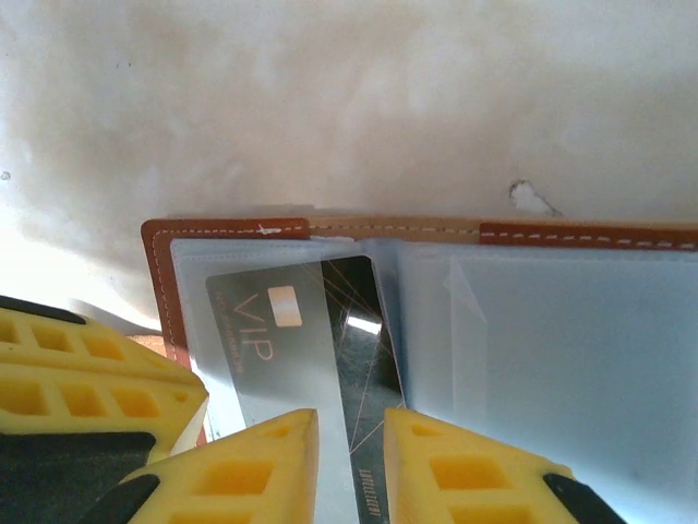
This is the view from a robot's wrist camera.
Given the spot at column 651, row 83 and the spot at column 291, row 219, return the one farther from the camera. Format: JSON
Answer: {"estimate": "spot at column 291, row 219"}
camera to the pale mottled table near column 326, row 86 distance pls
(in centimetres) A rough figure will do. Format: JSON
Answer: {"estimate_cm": 10}
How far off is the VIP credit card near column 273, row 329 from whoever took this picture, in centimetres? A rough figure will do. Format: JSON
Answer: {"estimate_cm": 12}
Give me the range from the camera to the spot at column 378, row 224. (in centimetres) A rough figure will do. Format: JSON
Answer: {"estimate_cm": 11}
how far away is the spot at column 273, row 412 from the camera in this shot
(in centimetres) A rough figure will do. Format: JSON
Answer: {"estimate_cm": 13}
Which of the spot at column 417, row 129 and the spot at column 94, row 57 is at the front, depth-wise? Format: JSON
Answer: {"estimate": "spot at column 417, row 129"}
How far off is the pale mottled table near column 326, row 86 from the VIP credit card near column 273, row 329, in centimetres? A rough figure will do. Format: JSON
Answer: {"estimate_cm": 6}
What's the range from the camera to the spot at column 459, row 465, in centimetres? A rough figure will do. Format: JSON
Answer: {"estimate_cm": 7}
